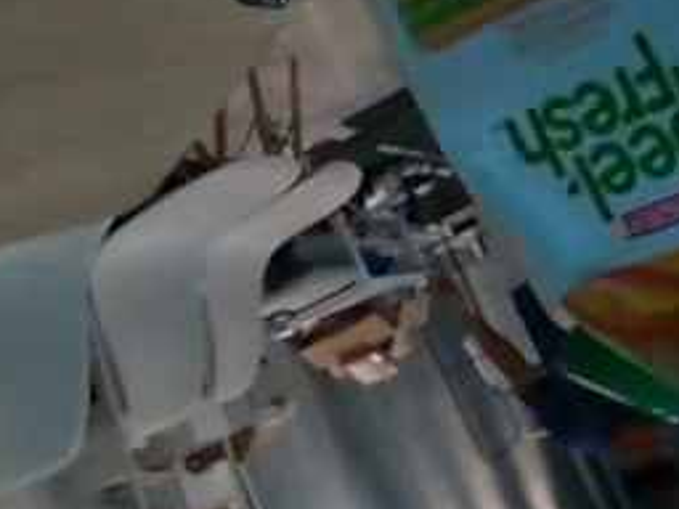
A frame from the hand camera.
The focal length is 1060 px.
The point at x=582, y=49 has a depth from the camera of 21 cm.
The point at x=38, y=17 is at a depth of 42 cm.
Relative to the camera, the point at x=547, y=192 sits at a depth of 21 cm.
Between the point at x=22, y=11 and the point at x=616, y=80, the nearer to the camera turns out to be the point at x=616, y=80.
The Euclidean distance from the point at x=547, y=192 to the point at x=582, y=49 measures 3 cm.
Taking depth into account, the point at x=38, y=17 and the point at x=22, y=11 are 1 cm apart.
